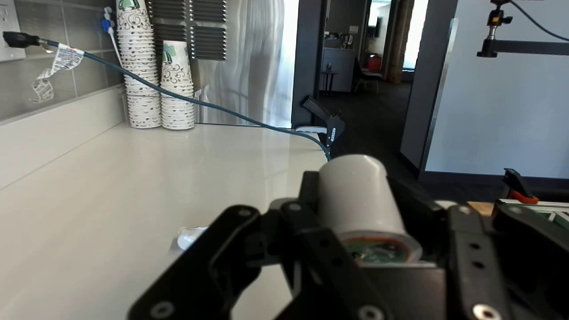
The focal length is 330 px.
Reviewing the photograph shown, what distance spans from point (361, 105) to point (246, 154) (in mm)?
4748

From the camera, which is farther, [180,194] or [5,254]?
[180,194]

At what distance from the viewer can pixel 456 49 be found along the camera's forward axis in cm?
230.9

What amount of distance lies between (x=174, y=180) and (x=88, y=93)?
15.28 inches

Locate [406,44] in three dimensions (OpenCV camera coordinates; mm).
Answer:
(2090, -2045, 5694)

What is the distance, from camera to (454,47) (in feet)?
7.562

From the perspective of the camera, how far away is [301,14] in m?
0.931

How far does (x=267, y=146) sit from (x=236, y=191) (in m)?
0.278

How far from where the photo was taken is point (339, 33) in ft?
18.822

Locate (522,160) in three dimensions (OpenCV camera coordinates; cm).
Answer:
(185.6, -0.5, 257.9)

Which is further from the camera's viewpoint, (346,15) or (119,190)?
(346,15)

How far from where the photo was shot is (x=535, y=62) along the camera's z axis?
7.578 feet

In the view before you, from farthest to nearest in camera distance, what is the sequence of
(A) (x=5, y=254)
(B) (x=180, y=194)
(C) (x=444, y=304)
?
(B) (x=180, y=194), (A) (x=5, y=254), (C) (x=444, y=304)

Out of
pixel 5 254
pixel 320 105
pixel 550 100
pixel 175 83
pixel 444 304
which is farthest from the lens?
pixel 550 100

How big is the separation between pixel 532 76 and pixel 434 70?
65.6 centimetres

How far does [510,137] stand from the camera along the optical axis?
251.2 cm

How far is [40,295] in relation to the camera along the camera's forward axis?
0.355 m

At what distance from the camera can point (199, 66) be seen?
96.1 cm

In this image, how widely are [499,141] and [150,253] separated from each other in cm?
279.5

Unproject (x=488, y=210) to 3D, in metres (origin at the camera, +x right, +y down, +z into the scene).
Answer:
(0.396, 0.096, 0.643)

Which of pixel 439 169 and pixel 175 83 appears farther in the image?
pixel 439 169

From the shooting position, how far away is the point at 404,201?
14.8cm

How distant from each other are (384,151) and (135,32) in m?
2.751
